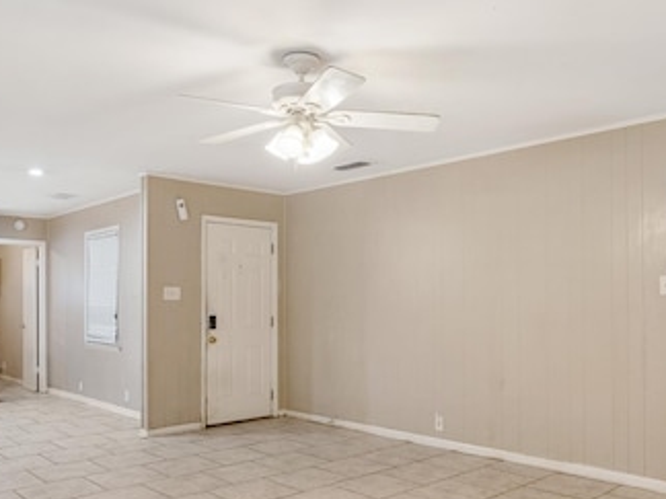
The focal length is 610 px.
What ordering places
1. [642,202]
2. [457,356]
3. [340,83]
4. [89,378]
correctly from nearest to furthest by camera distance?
[340,83], [642,202], [457,356], [89,378]

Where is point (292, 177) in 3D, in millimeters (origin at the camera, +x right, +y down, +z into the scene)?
(-398, -694, 6143)

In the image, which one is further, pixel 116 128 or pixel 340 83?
pixel 116 128

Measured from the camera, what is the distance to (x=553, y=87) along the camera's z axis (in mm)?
3646

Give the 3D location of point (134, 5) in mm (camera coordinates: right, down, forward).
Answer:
(-836, -1018, 2666)

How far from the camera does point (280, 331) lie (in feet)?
22.3

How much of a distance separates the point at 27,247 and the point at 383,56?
754cm

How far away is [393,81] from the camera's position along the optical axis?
3515 millimetres

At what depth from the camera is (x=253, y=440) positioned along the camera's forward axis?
5.51 m

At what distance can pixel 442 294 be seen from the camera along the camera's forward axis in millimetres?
5351

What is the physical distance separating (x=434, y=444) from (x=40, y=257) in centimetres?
622

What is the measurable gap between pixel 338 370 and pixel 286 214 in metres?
1.88

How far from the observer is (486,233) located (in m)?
5.07

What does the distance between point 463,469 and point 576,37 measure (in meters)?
3.12

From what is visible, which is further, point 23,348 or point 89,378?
point 23,348

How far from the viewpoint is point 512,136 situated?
4.70 metres

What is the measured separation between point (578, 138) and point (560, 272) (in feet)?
3.24

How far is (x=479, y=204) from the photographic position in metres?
5.14

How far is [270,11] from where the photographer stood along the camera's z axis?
270cm

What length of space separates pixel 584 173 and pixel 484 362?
5.50ft

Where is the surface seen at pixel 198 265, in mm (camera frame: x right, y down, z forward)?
(-1366, 186, 6163)

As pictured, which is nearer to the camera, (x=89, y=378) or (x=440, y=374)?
(x=440, y=374)

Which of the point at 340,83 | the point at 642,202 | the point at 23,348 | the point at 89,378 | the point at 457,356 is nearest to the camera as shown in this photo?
the point at 340,83
